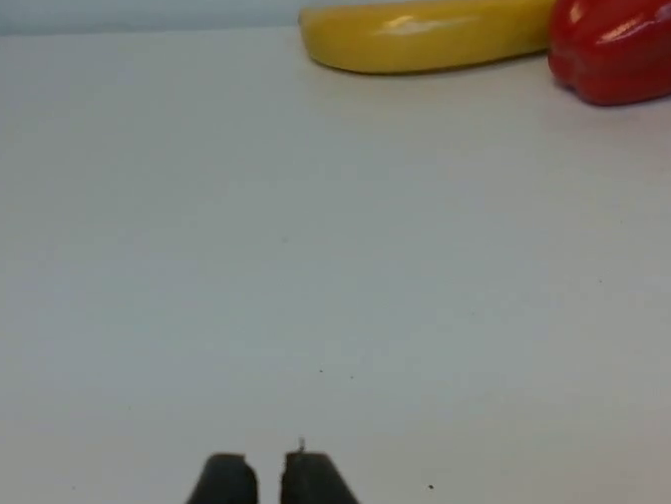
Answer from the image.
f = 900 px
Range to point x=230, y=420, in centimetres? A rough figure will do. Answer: roughly 31 cm
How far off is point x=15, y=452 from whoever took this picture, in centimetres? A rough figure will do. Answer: roughly 30 cm
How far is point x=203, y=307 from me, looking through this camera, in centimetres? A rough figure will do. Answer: roughly 36 cm
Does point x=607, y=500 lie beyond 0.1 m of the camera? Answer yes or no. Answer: yes
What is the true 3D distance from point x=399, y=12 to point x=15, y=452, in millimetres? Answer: roughly 308 mm
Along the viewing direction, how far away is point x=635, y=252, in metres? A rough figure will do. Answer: roughly 0.38 m
